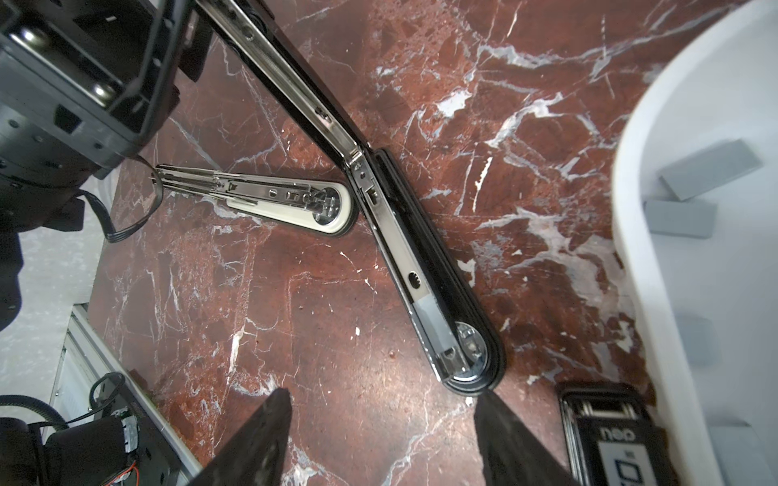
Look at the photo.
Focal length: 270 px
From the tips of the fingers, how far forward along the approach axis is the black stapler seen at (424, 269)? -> 0.066 metres
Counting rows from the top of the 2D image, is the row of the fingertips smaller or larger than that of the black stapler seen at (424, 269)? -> larger
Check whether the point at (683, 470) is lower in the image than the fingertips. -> yes
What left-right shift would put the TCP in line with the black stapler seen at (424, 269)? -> 0.027 metres to the right
